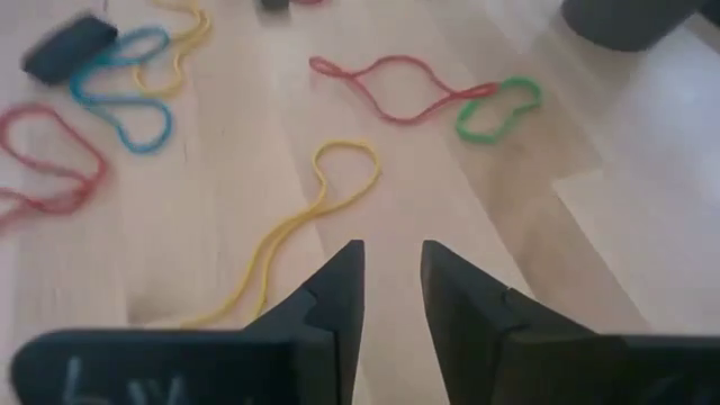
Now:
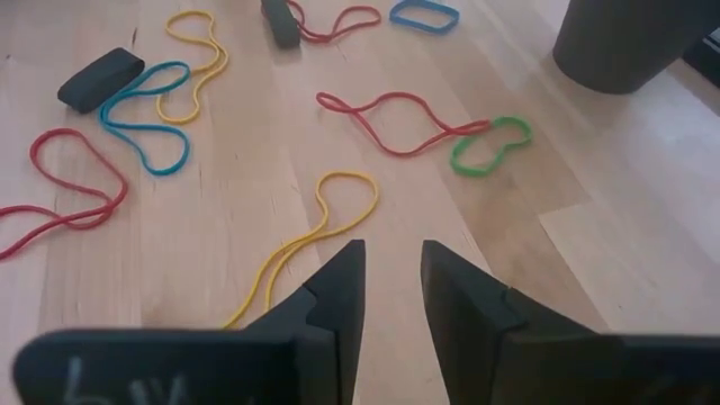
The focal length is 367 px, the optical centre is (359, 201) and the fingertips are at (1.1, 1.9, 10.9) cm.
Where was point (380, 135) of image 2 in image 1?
[379, 101]
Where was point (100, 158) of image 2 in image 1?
[74, 134]
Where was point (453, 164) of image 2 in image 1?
[459, 131]
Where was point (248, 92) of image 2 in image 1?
[233, 59]
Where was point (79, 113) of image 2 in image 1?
[48, 85]
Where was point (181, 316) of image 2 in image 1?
[171, 302]
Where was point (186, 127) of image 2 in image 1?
[167, 99]
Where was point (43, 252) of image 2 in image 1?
[15, 239]
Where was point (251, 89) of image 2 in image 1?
[237, 55]
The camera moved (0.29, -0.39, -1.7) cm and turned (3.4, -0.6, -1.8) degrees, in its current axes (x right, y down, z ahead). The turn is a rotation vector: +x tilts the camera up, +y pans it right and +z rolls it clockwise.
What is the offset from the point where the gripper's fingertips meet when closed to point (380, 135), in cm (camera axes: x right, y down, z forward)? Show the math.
In image 1: (379, 101)
Lens distortion: small
Corrected for the turn = (379, 101) rotated by (-3.4, 0.6, 1.8) degrees = (385, 125)
Disparity in y = 125 - 135 = -10 px
Pixels from centre = 125 - 201 = -76 px
Depth = (focal length * move down - pixels from centre * move ahead) / disparity = (367 * (-0.39) - (-76) * (-1.7)) / (-10) = (-143.13 - 129.2) / (-10) = -272.33 / (-10) = 27.2 cm
Right of the camera = (x - centre x) * depth / focal length = (380 - 359) * 27.2 / 367 = 1.6 cm
Down from the camera = (y - centre y) * depth / focal length = (135 - 201) * 27.2 / 367 = -4.9 cm
From the fingertips = (right, down, depth) - fingertips = (1.6, -4.9, 27.2) - (1.1, 1.9, 10.9) = (0.5, -6.8, 16.3) cm
Between the fingers? no
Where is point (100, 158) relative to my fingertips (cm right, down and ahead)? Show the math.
In image 1: (74, 134)
Lens distortion: small
Corrected for the turn = (74, 134) rotated by (-3.4, 0.6, 1.8) degrees = (85, 148)
Disparity in x = 85 - 100 = -15 px
Pixels from centre = 85 - 359 = -274 px
Depth = (focal length * move right - pixels from centre * move ahead) / disparity = (367 * 0.29 - (-274) * (-1.7)) / (-15) = (106.43 - 465.8) / (-15) = -359.37 / (-15) = 24.0 cm
Right of the camera: about -17.2 cm
Down from the camera: about -2.9 cm
From the fingertips = (right, down, depth) - fingertips = (-17.2, -2.9, 24.0) - (1.1, 1.9, 10.9) = (-18.3, -4.8, 13.1) cm
Between the fingers? no
